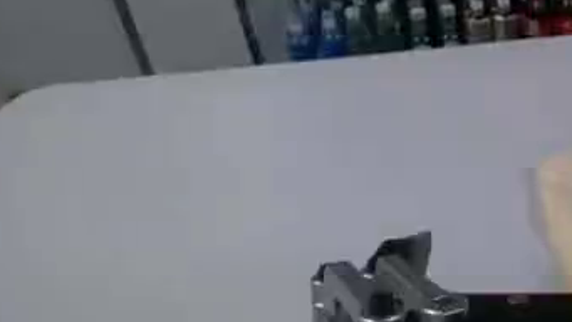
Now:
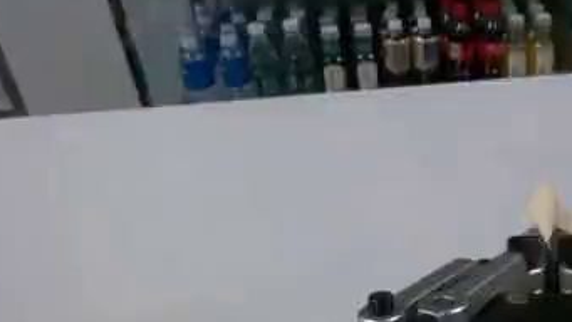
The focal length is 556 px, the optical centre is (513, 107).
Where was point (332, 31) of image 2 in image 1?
[420, 12]
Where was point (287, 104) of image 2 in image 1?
[394, 59]
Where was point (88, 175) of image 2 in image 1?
[245, 111]
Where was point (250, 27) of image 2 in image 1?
[347, 11]
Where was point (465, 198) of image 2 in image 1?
[548, 125]
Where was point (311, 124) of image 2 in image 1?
[415, 73]
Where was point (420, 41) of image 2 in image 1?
[500, 19]
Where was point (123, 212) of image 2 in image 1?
[276, 136]
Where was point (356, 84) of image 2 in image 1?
hidden
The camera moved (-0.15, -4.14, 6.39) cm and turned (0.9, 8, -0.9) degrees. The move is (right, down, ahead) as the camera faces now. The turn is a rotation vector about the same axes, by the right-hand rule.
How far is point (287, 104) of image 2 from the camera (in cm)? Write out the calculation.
In image 1: (394, 59)
Lens distortion: small
With the camera's turn undone = (394, 59) rotated by (-0.9, -8, 0.9) degrees = (311, 63)
Disparity in y = 63 - 104 = -41 px
Pixels from centre = 63 - 107 = -44 px
Depth = (focal length · move down - pixels from centre · move ahead) / disparity = (556 · (-4.14) - (-44) · 6.39) / (-41) = (-2301.84 - (-281.16)) / (-41) = -2020.68 / (-41) = 49.3 cm
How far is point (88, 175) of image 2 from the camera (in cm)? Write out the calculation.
In image 1: (245, 111)
Lens distortion: small
With the camera's turn undone = (245, 111) rotated by (-0.9, -8, 0.9) degrees = (142, 115)
Disparity in y = 115 - 175 = -60 px
Pixels from centre = 115 - 107 = 8 px
Depth = (focal length · move down - pixels from centre · move ahead) / disparity = (556 · (-4.14) - 8 · 6.39) / (-60) = (-2301.84 - 51.12) / (-60) = -2352.96 / (-60) = 39.2 cm
